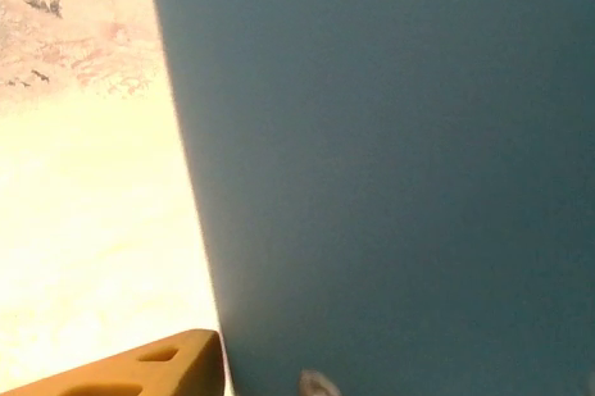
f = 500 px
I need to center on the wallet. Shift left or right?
Right

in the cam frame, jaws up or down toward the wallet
Up

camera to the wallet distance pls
0.045 m

